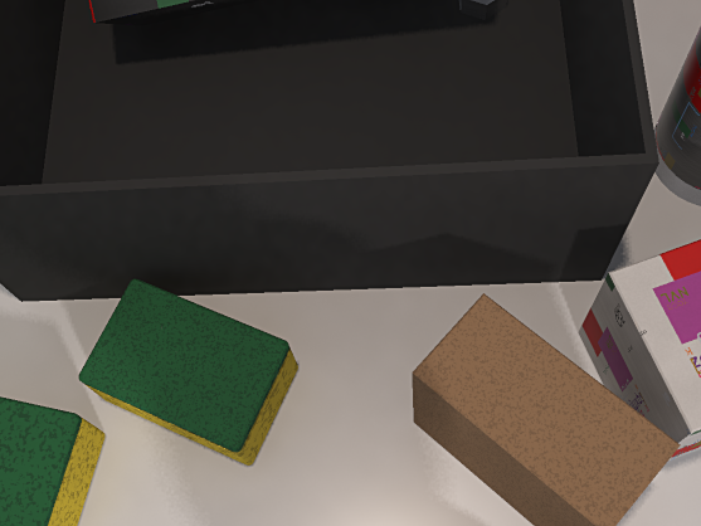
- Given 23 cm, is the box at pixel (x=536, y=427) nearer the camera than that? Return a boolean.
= false
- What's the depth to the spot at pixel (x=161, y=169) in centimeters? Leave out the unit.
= 50.0
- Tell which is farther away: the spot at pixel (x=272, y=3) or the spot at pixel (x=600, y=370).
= spot at pixel (x=272, y=3)
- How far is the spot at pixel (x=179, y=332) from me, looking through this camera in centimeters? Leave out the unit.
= 42.3
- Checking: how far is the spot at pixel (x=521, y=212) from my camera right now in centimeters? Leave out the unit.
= 38.7
